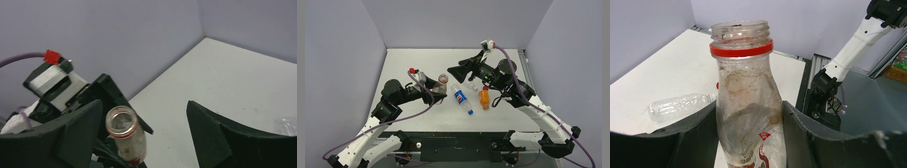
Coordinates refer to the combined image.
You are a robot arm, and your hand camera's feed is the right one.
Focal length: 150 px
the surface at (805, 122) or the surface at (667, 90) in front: The surface at (805, 122).
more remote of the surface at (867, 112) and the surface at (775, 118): The surface at (867, 112).
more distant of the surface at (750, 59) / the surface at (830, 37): The surface at (830, 37).
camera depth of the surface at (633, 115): 0.51 metres.
